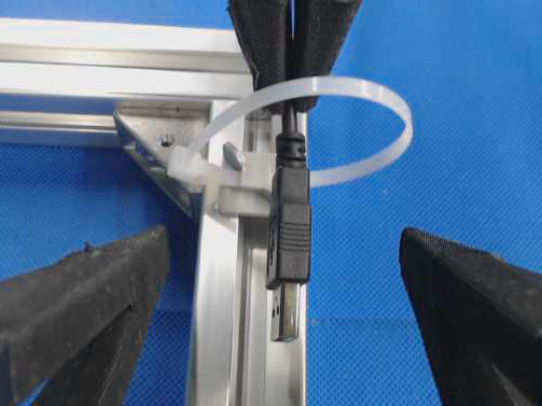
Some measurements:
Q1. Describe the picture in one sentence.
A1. A black tool with a metal tip and a looped white plastic strip are seen in front of silver metal rails on a blue surface, with dark gripper fingers at both sides.

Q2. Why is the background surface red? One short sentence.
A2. The background surface is blue, not red.

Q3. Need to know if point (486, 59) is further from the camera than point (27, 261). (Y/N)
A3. Y

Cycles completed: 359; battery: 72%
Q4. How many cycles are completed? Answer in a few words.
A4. 359 cycles

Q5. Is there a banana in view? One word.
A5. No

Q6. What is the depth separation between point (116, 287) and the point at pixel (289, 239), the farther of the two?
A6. By about 0.030 metres.

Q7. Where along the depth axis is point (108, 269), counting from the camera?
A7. Approximately 0.115 metres.

